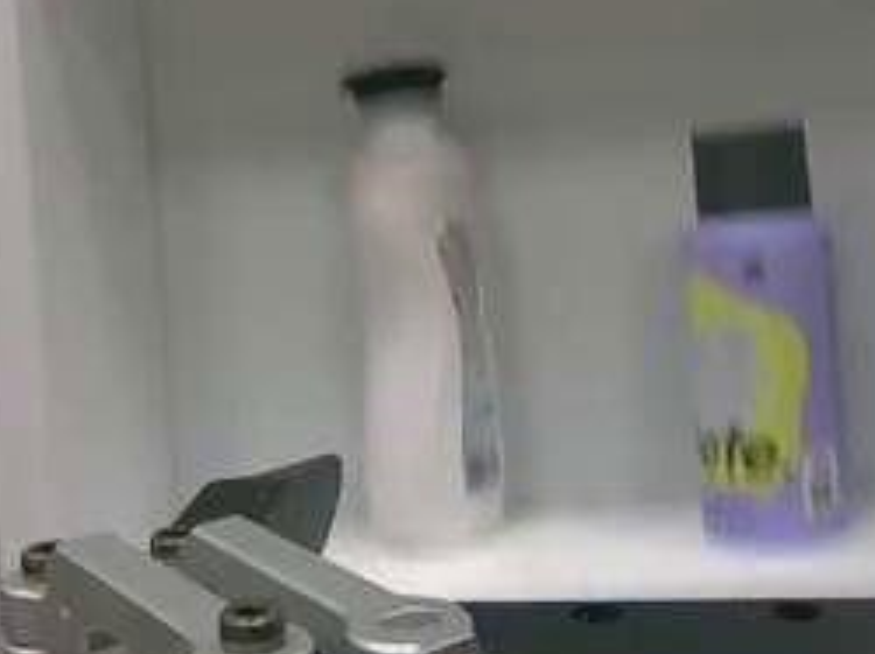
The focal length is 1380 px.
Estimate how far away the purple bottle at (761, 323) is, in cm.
41.2
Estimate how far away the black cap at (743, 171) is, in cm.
40.7
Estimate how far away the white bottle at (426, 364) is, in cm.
43.3
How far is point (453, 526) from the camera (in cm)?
43.0
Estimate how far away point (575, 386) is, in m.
0.477
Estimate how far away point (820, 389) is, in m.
0.410
